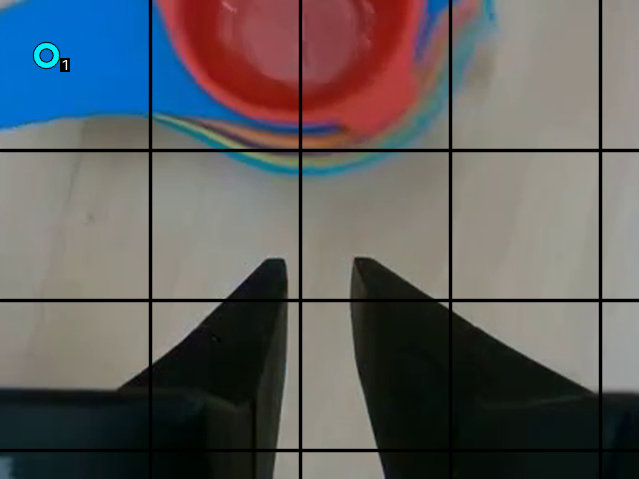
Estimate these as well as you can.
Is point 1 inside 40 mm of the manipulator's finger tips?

no

